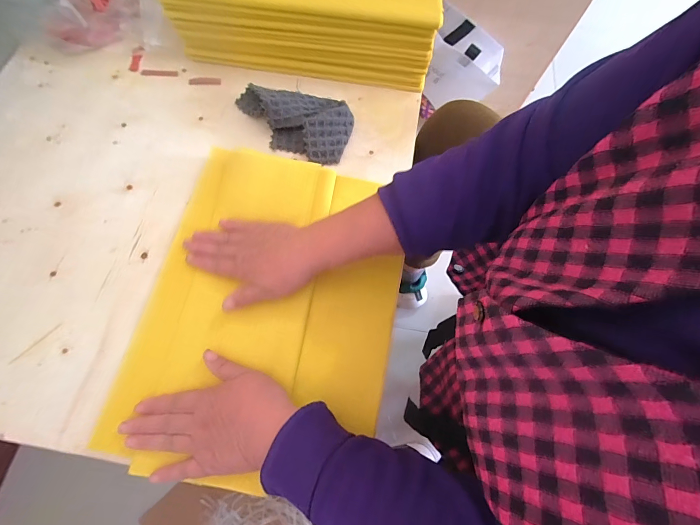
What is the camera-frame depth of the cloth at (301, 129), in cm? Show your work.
Edge pixels: (235, 104), (353, 127)
Physical size parallel to the image plane: about 16.8 cm
Size in pixels = sqrt((353 - 235)^2 + (127 - 104)^2) = 120 px
Focal length: about 330 px
Depth = focal length * physical size / size in pixels = 330 * 16.8 / 120 = 46.2 cm
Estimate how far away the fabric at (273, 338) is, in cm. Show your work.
Edge pixels: (91, 447), (376, 185)
Physical size parallel to the image plane: about 44.4 cm
Size in pixels = sqrt((376 - 91)^2 + (447 - 185)^2) = 387 px
Depth = focal length * physical size / size in pixels = 330 * 44.4 / 387 = 37.9 cm
